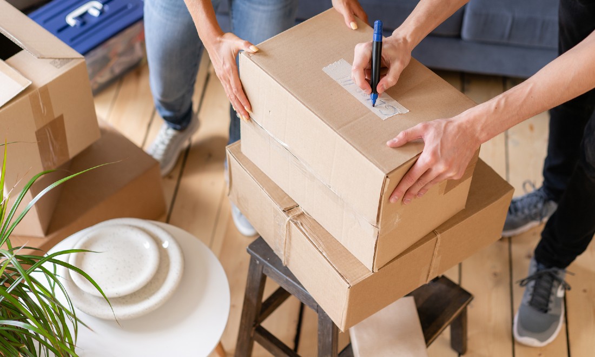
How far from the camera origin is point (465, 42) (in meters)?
2.05

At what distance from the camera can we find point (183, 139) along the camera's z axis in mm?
1962

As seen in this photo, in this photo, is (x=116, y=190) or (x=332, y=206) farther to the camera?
(x=116, y=190)

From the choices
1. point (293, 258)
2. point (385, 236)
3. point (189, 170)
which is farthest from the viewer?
point (189, 170)

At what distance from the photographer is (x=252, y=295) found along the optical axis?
138cm

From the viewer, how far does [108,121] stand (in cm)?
212

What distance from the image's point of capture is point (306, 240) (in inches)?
42.4

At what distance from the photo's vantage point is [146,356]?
1.14m

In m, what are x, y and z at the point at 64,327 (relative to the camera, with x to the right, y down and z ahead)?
(-0.36, 0.23, 0.93)

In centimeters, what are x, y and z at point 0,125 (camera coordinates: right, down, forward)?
(-59, -10, 121)

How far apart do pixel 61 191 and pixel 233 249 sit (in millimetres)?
504

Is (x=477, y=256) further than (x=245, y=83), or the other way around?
(x=477, y=256)

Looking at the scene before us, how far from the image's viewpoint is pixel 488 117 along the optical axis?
95 centimetres

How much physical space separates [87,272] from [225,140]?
95 cm

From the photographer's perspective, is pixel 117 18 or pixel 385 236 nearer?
pixel 385 236

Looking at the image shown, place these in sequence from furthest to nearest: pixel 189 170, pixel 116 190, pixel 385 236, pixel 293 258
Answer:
pixel 189 170 → pixel 116 190 → pixel 293 258 → pixel 385 236

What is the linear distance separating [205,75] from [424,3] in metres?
1.30

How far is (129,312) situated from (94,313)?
62 millimetres

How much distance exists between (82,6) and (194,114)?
574 mm

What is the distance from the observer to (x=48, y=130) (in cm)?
133

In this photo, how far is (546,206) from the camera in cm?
179

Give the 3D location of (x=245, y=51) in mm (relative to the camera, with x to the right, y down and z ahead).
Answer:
(-88, -214, 1025)

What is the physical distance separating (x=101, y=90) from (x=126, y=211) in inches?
27.8
